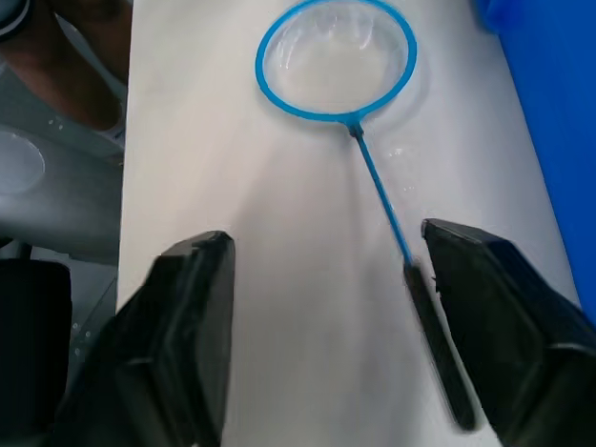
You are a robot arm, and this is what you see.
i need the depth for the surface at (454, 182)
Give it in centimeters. Approximately 13.4 centimeters
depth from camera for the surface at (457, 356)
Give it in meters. Approximately 0.105 meters
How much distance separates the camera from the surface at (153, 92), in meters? Approximately 0.185 meters
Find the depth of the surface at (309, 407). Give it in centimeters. Approximately 11.5 centimeters
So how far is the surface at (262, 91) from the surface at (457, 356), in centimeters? Approximately 12.8 centimeters
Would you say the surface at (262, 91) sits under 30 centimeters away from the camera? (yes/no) Yes
